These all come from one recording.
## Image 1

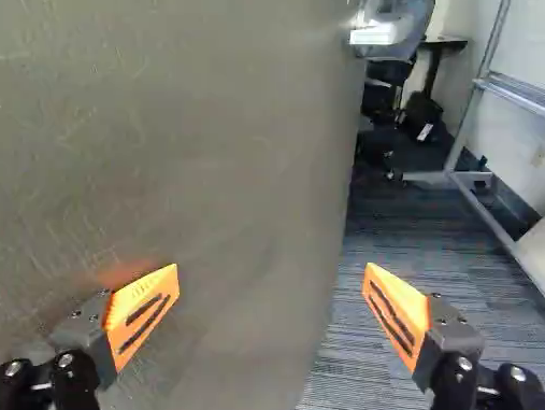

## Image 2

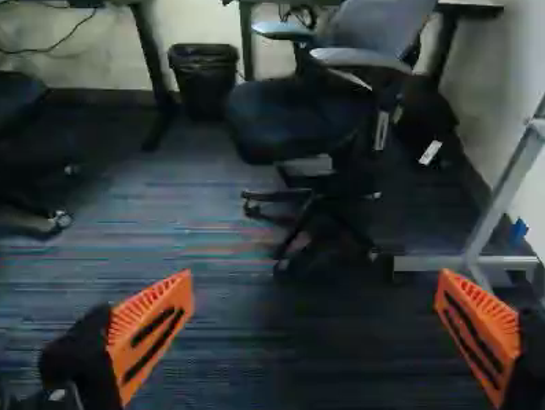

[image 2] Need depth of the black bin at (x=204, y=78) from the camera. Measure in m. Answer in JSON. {"result_m": 1.912}
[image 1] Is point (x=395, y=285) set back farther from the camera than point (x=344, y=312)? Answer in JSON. {"result": false}
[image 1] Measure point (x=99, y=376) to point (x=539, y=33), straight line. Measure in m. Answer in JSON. {"result_m": 1.665}
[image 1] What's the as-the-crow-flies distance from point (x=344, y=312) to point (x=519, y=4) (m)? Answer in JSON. {"result_m": 1.542}
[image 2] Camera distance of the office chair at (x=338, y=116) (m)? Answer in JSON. {"result_m": 1.005}
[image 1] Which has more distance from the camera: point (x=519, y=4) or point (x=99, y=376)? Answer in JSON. {"result": "point (x=519, y=4)"}
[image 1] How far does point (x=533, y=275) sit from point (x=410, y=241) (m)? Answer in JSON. {"result_m": 0.486}
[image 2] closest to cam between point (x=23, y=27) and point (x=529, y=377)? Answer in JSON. {"result": "point (x=529, y=377)"}
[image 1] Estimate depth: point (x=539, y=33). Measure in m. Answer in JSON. {"result_m": 1.047}
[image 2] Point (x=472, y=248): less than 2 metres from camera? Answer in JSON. {"result": true}
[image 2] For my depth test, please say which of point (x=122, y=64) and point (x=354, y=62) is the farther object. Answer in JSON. {"result": "point (x=122, y=64)"}
